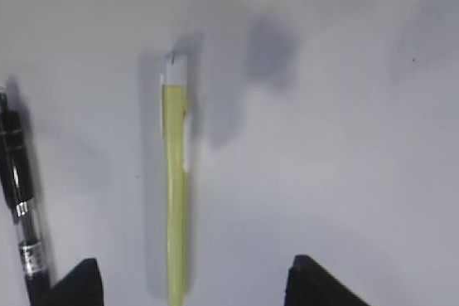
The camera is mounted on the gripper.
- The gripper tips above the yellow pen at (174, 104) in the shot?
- No.
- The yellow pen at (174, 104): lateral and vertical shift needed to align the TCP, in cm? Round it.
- That's 1 cm to the left and 3 cm up.
